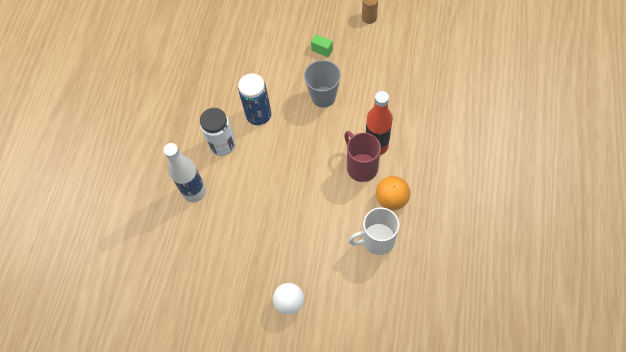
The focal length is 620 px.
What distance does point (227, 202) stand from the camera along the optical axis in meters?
1.520

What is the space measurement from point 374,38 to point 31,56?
95.7 centimetres

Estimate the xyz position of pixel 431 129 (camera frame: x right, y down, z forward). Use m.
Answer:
(0.301, -0.118, 1.578)

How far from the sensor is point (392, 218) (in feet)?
4.594

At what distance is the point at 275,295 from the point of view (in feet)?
4.467

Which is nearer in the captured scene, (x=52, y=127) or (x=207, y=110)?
(x=207, y=110)

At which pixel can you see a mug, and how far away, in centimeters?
(362, 151), 154.2 centimeters

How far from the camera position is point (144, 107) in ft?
5.389

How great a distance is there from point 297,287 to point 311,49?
66.9 cm

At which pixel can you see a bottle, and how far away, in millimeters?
[184, 174], 1392 millimeters

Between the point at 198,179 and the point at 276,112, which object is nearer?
the point at 198,179

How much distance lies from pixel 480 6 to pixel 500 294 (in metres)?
0.812

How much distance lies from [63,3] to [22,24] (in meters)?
0.130

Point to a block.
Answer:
(321,45)

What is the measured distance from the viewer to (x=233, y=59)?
1693 millimetres

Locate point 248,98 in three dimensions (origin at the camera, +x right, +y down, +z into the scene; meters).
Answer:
(-0.155, -0.185, 1.486)

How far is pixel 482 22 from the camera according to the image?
170.7cm

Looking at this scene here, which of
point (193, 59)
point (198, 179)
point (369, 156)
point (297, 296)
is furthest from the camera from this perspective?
point (193, 59)

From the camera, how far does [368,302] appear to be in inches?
55.27

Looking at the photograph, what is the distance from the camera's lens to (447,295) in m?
1.402
